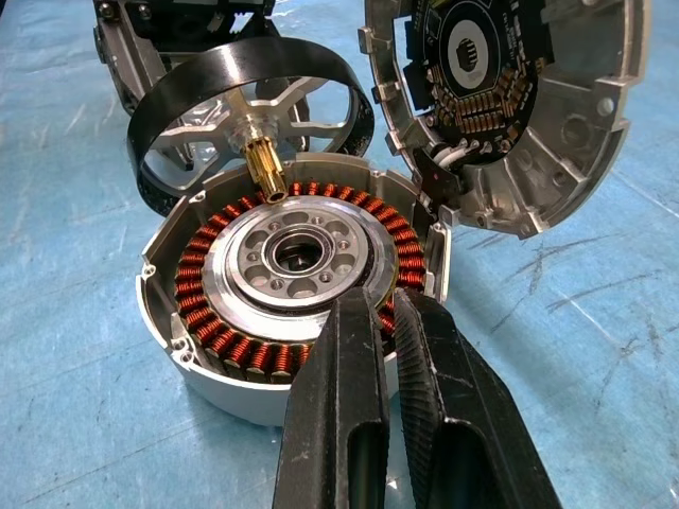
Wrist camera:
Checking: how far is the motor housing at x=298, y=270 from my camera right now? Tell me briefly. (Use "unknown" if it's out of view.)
It's 13.4 cm away.

